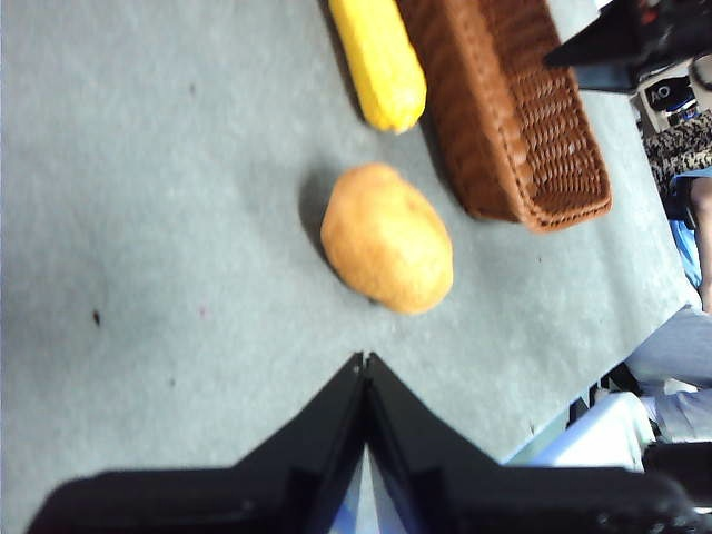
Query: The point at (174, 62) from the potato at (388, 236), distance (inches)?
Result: Roughly 5.3 in.
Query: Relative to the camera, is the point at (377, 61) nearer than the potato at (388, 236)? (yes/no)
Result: no
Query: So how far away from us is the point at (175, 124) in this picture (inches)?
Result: It's 9.4 in away.
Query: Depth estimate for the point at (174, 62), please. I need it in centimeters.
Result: Maybe 24.7 cm.
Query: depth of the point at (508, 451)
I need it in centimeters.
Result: 35.5 cm from the camera.
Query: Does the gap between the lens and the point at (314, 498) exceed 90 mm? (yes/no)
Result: no
